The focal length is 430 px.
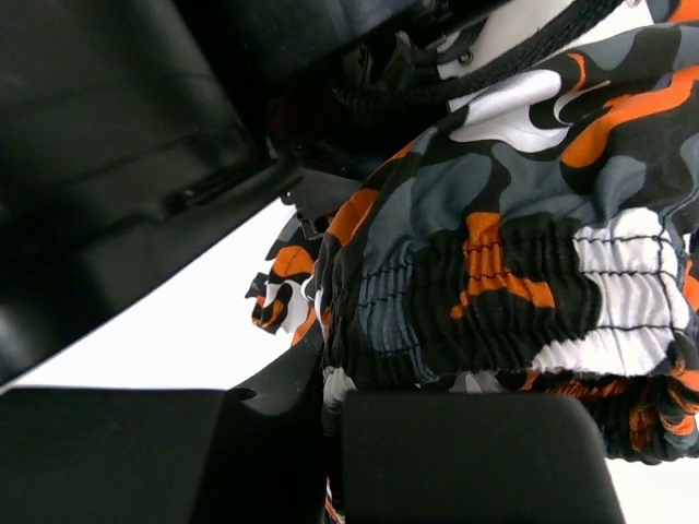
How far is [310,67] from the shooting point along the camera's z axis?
67 mm

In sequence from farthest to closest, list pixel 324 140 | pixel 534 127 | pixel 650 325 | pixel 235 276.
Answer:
pixel 235 276 > pixel 324 140 > pixel 534 127 > pixel 650 325

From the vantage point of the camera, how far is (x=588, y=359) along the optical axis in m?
0.075

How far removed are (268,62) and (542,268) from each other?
6.0 centimetres

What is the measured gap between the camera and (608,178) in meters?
0.083

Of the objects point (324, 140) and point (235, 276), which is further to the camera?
point (235, 276)

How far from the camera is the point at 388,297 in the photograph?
8.7 cm

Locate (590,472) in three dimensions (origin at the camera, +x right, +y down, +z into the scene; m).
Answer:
(0.017, 0.015, 0.030)

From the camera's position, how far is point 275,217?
11.62 inches

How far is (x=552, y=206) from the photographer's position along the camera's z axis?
0.282 feet

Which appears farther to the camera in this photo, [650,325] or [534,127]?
[534,127]

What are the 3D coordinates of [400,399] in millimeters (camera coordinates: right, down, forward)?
(3, 11, 34)

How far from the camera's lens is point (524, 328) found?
0.255ft

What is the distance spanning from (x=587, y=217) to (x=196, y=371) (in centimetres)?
31.2

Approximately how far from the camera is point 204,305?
31.1 cm

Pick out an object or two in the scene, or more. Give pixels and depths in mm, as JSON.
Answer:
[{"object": "gathered elastic waistband", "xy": [513, 295], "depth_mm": 79}]

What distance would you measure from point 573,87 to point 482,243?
0.149ft
